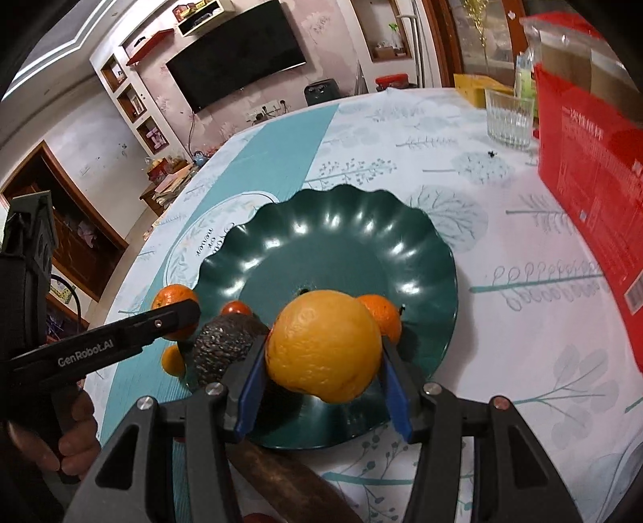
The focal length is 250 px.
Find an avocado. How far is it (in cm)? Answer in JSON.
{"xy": [224, 342], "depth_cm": 13.6}
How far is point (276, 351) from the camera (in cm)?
9.7
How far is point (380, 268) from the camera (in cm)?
19.6
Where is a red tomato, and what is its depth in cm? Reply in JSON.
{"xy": [235, 305], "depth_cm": 19.2}
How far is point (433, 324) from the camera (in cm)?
14.3
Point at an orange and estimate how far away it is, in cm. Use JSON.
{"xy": [324, 340], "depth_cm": 9.2}
